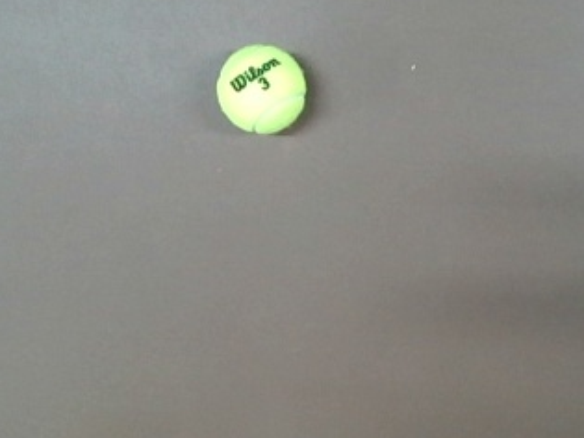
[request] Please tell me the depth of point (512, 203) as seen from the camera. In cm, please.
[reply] 60.0
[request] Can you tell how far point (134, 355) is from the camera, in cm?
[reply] 65.4
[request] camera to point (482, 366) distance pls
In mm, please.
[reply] 625
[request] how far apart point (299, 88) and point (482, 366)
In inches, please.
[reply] 11.5
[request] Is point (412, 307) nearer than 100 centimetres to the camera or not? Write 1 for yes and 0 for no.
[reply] 1
